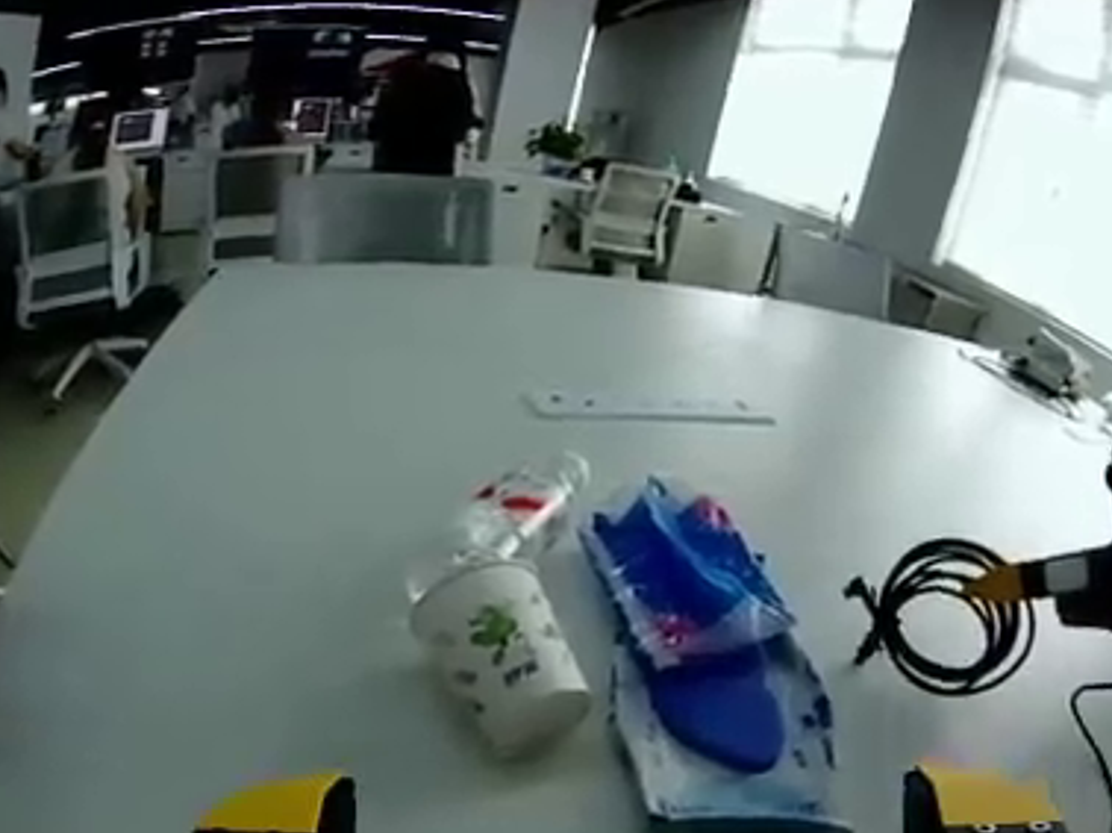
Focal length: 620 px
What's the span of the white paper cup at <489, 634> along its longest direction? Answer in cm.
about 9 centimeters
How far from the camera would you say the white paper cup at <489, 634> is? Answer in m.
about 0.28 meters
